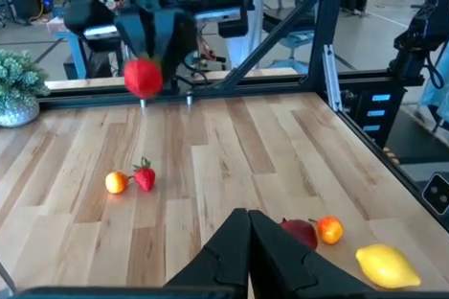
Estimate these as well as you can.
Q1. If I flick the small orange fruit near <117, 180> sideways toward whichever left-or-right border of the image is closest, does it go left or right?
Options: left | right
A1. left

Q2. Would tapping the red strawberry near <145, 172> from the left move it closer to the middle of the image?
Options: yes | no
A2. yes

